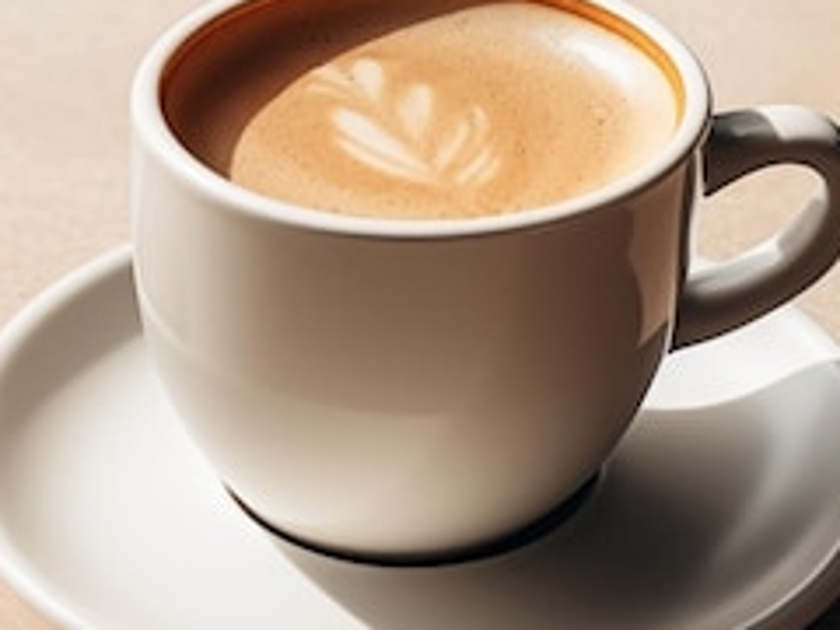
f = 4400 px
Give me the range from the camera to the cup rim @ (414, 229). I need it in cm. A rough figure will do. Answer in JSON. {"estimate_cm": 65}
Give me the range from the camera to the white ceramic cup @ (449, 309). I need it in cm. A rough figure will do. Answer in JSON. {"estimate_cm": 66}
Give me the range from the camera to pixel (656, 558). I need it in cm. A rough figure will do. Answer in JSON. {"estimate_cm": 70}
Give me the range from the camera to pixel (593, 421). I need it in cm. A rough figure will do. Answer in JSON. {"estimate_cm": 68}
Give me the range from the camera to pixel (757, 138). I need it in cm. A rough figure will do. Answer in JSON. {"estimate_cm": 69}
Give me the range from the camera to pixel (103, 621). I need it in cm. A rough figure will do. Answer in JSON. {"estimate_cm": 68}
